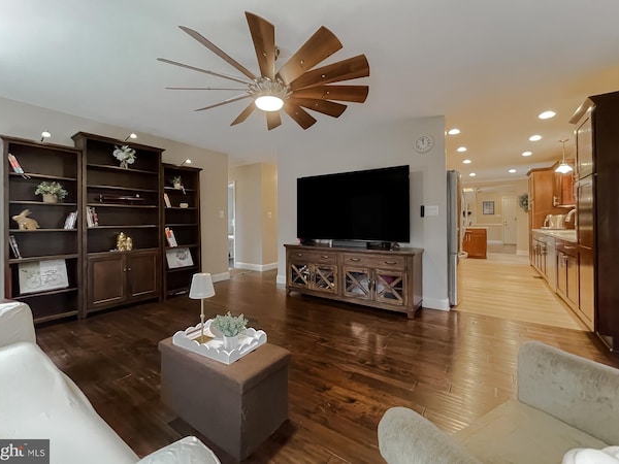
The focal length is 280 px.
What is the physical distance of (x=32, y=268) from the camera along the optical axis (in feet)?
10.0

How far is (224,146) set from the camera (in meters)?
4.96

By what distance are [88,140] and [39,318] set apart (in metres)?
2.19

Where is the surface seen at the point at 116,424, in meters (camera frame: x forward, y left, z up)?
(1.56, 1.10, -1.10)

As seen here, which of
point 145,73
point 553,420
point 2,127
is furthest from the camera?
point 2,127

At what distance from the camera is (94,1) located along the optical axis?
1688mm

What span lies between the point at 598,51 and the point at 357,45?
200cm

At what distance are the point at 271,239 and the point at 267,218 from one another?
20.9 inches

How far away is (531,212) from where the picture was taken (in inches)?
278

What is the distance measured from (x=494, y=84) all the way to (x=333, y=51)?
2.06 metres

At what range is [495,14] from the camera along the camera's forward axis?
187cm

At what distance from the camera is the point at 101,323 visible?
10.2 ft

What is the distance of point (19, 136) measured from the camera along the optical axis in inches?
122

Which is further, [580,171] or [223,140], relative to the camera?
[223,140]

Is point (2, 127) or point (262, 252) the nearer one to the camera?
point (2, 127)

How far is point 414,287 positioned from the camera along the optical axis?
3366 millimetres

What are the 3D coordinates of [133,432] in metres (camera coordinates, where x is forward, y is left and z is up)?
(1.50, 0.96, -1.10)

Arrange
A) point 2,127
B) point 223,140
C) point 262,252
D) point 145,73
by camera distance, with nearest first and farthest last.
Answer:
point 145,73 < point 2,127 < point 223,140 < point 262,252

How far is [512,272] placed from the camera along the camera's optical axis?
236 inches

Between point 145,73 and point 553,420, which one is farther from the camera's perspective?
point 145,73

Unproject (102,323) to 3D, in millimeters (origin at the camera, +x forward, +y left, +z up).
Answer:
(3118, 2362, -1040)

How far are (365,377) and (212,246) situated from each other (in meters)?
3.92

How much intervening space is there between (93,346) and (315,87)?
3.00 m
